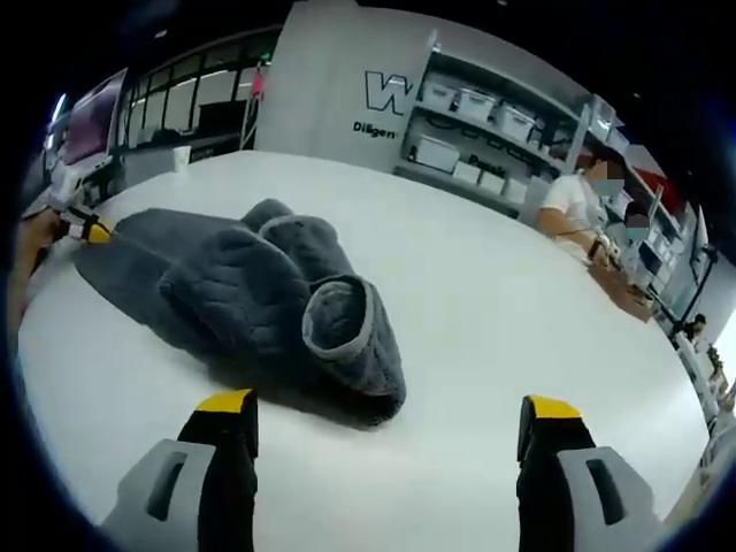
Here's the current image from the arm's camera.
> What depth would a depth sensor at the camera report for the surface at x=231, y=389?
Close to 14.6 centimeters.
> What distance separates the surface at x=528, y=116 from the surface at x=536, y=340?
Roughly 275.2 centimeters.
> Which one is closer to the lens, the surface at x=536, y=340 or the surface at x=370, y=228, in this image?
the surface at x=536, y=340
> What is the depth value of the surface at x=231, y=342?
About 13.5 centimeters from the camera.
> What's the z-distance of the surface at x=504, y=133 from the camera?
It's 150.7 centimeters away.
